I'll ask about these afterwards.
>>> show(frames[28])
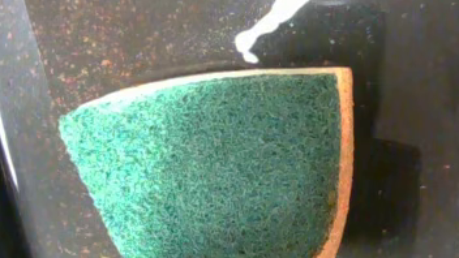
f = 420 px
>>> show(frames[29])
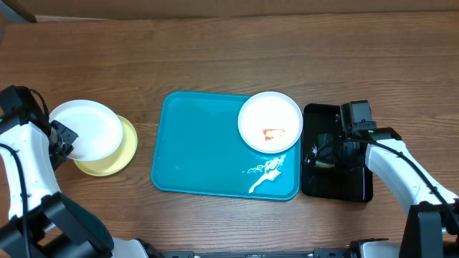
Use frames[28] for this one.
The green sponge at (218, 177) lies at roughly 0.082 m from the camera.
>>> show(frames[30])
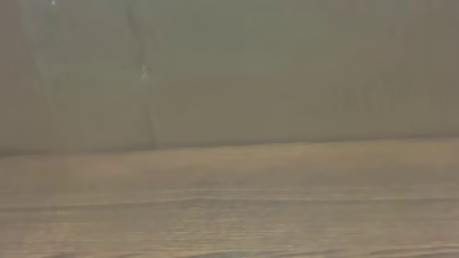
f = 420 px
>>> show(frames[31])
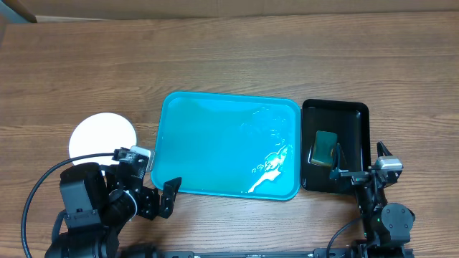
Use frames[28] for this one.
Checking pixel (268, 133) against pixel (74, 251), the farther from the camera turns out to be pixel (74, 251).
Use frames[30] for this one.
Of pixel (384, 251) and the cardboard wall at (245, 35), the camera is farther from the cardboard wall at (245, 35).
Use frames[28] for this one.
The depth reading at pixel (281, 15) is 0.101 m.
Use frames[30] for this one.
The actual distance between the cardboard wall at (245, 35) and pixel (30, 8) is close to 0.292 m.
